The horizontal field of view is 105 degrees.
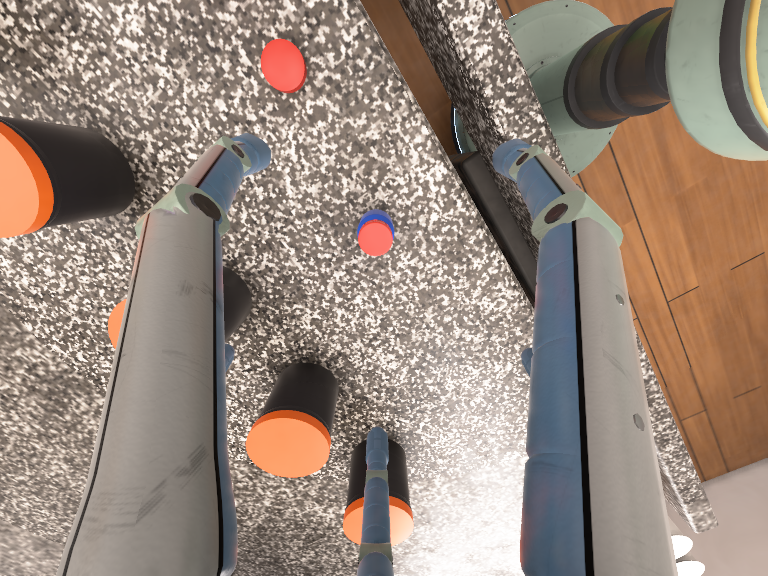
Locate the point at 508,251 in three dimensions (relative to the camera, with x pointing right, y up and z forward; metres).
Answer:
(0.247, 0.072, 0.585)

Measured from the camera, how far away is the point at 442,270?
0.40 m

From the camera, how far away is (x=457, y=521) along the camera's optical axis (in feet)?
1.98

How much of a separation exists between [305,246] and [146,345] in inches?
13.81

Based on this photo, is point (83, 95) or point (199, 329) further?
point (83, 95)

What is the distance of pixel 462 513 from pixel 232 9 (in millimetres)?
845

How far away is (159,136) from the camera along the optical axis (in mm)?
332

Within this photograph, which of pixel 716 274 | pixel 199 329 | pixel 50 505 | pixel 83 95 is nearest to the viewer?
pixel 199 329

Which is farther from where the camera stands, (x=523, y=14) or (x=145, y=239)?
(x=523, y=14)

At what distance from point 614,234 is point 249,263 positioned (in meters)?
0.40

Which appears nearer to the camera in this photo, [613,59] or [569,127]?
[613,59]

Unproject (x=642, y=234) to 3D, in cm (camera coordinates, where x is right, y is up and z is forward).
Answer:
(102.9, 21.3, 117.6)

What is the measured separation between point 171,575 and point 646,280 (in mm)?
1668

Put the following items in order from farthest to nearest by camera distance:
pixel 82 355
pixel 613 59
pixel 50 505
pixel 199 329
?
pixel 50 505 → pixel 613 59 → pixel 82 355 → pixel 199 329

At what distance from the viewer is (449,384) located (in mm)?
470

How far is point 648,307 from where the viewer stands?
1.30 m

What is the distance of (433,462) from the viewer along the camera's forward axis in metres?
0.54

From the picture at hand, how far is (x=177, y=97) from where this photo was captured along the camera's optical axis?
1.043ft

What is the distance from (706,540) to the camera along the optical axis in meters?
1.58

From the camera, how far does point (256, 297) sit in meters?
0.41

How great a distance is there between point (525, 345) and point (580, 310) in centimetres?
44.2

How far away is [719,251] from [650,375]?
1.15 metres

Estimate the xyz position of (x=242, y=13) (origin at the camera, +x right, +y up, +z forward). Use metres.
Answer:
(-0.140, 0.271, 0.292)
